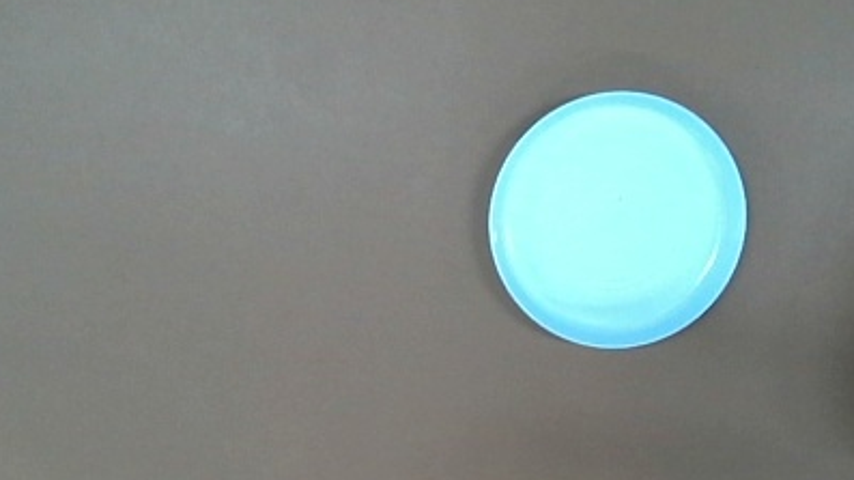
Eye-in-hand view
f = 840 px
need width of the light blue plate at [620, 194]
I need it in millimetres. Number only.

186

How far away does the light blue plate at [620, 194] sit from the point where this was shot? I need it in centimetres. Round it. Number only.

62

